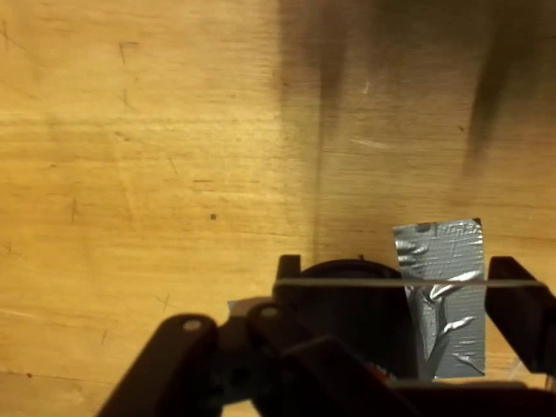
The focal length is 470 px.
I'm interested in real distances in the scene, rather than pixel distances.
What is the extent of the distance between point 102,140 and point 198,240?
8.1 centimetres

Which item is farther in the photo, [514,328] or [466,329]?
[466,329]

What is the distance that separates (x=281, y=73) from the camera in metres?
0.24

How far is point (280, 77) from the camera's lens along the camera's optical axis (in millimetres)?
242

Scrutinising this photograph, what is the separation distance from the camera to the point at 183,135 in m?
0.27

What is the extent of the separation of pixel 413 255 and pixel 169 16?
0.19m

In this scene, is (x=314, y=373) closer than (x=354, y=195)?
Yes

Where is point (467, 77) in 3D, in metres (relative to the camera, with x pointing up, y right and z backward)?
(0.064, 0.092, -0.223)

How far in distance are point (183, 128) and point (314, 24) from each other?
0.09 metres

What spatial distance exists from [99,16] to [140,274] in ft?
0.54

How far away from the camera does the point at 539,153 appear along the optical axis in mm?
235

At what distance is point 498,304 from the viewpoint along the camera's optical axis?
0.15 meters

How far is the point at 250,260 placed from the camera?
11.95 inches

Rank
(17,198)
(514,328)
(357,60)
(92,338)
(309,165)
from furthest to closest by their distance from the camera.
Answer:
1. (92,338)
2. (17,198)
3. (309,165)
4. (357,60)
5. (514,328)

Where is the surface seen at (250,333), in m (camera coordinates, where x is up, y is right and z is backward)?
(-0.031, -0.007, -0.117)

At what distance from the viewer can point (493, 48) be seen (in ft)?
0.70

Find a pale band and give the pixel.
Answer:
(346,282)

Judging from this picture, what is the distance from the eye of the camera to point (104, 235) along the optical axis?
1.036 ft
